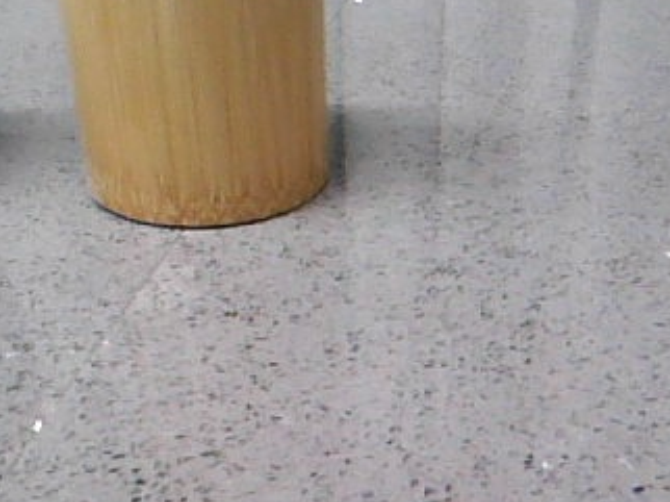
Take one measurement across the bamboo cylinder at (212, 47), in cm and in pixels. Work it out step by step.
Real size ≈ 7.5 cm
Endpoints: (68, 53), (324, 44)
Size in pixels = √((324 - 68)² + (53 - 44)²) = 256 px
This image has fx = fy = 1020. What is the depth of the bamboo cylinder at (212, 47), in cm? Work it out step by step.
Distance from the camera = focal length · real size / size in pixels = 1020 · 7.5 / 256 = 29.9 cm
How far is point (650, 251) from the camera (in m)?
0.304
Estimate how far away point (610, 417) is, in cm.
23.6
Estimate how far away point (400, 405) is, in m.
0.241
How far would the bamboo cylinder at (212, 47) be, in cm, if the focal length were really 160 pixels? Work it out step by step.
Distance from the camera = focal length · real size / size in pixels = 160 · 7.5 / 256 = 4.7 cm
